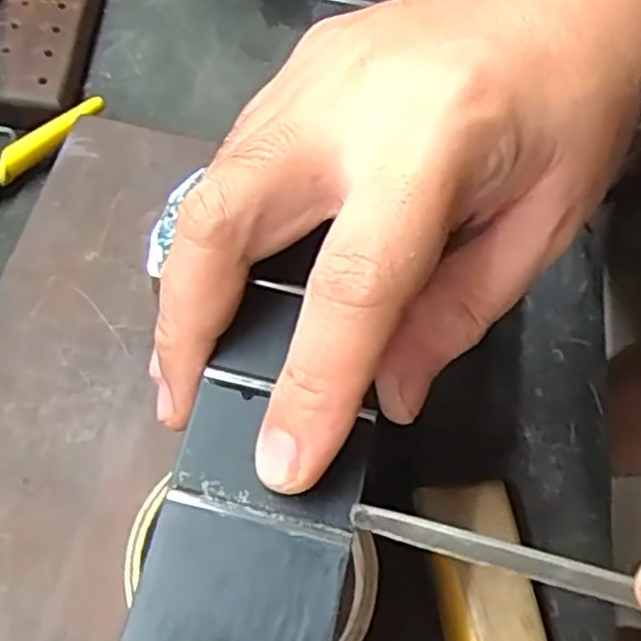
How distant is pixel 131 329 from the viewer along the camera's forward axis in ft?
1.02

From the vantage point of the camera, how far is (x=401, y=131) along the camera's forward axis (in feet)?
0.55

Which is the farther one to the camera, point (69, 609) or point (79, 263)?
point (79, 263)

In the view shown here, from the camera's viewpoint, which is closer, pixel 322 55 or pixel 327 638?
pixel 327 638

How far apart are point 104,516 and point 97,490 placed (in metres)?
0.01

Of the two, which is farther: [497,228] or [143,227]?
[143,227]

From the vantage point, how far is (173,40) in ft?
1.41

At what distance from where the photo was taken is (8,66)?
38.0cm

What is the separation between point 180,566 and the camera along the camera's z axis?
165 millimetres

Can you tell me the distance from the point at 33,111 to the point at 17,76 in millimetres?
20

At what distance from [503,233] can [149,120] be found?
0.27 meters

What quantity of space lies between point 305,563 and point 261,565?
0.033ft

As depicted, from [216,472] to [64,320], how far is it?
160 millimetres

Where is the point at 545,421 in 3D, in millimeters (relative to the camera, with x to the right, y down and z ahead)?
(101, 45, 343)

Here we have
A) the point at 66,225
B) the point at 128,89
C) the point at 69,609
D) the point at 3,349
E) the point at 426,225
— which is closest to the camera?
the point at 426,225

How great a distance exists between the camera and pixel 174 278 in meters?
0.18

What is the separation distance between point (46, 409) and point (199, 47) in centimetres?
24.2

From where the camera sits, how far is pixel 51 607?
0.25 metres

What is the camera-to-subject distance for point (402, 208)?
160 millimetres

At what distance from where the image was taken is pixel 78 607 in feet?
0.83

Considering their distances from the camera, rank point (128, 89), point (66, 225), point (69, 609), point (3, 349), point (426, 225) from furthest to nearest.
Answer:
point (128, 89) > point (66, 225) > point (3, 349) > point (69, 609) > point (426, 225)

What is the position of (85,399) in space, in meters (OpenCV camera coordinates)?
(-0.093, 0.031, 0.291)

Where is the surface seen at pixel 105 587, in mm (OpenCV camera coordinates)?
(-74, 92, 258)
